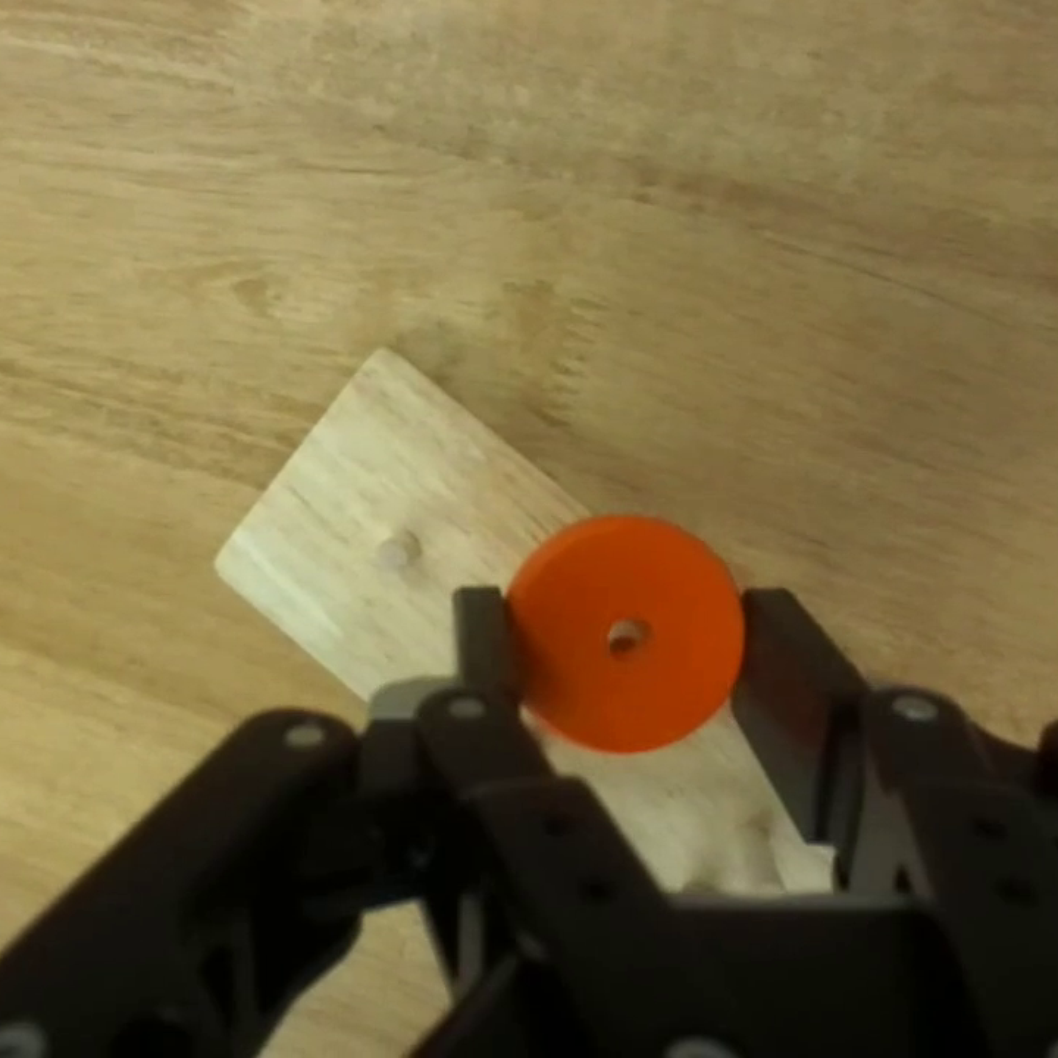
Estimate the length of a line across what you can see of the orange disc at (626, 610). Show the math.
Real span: about 3.7 cm
Endpoints: (614, 516), (644, 751)
Span in the image = sqrt((644 - 614)^2 + (751 - 516)^2) = 237 px
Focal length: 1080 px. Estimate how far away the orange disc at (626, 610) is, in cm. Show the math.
Depth = focal length * real span / span in the image = 1080 * 3.7 / 237 = 16.9 cm
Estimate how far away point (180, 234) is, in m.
0.214
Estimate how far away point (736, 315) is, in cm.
19.7
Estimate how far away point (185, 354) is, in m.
0.215
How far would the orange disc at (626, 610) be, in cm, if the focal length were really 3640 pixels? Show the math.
Depth = focal length * real span / span in the image = 3640 * 3.7 / 237 = 56.8 cm
